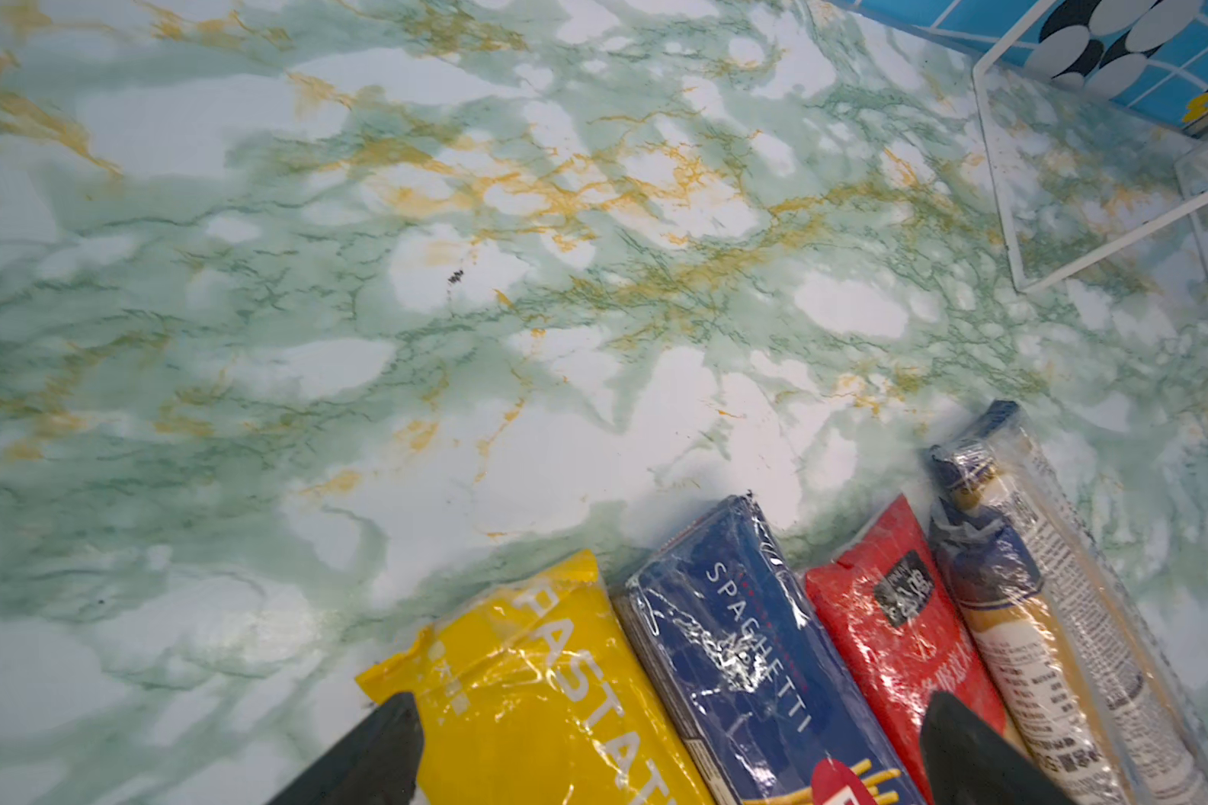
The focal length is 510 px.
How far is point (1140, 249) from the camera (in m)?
0.467
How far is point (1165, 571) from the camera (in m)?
0.361
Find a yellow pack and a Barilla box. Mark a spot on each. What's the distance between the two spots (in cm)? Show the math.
Yellow pack: pixel (562, 737), depth: about 18.1 cm
Barilla box: pixel (743, 681), depth: about 20.1 cm
Difference across the image: about 6.8 cm
Depth difference = 20.1 - 18.1 = 2.0 cm
Total distance = sqrt(difference across the image^2 + depth difference^2) = sqrt(6.8^2 + 2.0^2) = 7.1 cm
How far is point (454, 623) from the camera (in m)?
0.182
